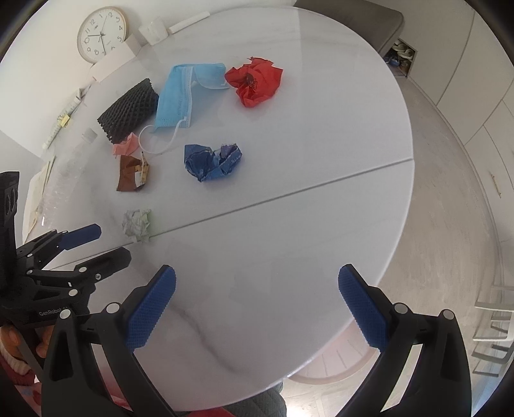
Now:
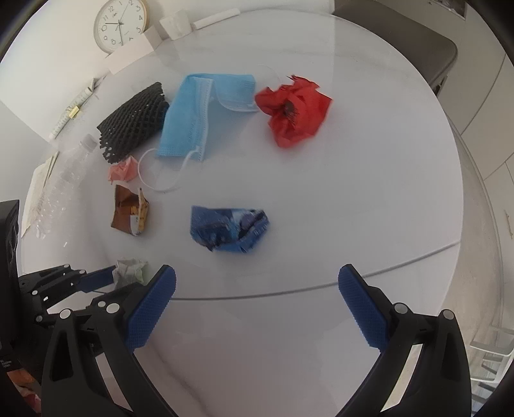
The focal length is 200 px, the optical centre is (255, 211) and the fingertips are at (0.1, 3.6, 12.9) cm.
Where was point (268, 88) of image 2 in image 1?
[233, 68]
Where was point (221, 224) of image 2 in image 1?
[206, 153]
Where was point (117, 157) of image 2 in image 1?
[119, 137]
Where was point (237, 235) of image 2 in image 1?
[218, 162]
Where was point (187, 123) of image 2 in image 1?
[176, 101]
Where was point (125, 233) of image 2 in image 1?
[129, 192]
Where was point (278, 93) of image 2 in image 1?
[240, 69]
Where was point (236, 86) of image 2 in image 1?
[211, 71]
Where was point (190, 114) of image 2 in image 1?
[178, 94]
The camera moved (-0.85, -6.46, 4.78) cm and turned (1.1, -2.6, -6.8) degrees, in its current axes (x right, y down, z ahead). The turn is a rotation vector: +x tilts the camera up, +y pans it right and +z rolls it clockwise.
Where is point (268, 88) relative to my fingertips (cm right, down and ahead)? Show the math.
Same point in image 1: (233, 68)
Lens distortion: too large to triangulate
Estimated depth: about 15.8 cm
Right of the camera: about 1.1 cm
Down from the camera: about -11.4 cm
From the fingertips = (right, down, depth) - fingertips = (1.1, -11.4, 15.8) - (0.1, 3.6, 12.9) = (1.0, -15.0, 2.9) cm
Would closing now pinch that exact spot? no
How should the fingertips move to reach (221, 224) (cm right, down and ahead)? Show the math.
Same point in image 1: (206, 153)
Lens distortion: too large to triangulate
Estimated depth: about 12.9 cm
Right of the camera = (x - centre x) * depth / focal length = (221 - 255) * 12.9 / 200 = -2.2 cm
Down from the camera = (y - centre y) * depth / focal length = (224 - 211) * 12.9 / 200 = 0.8 cm
From the fingertips = (right, down, depth) - fingertips = (-2.2, 0.8, 12.9) - (0.1, 3.6, 12.9) = (-2.3, -2.8, 0.0) cm
Would closing now pinch that exact spot? no
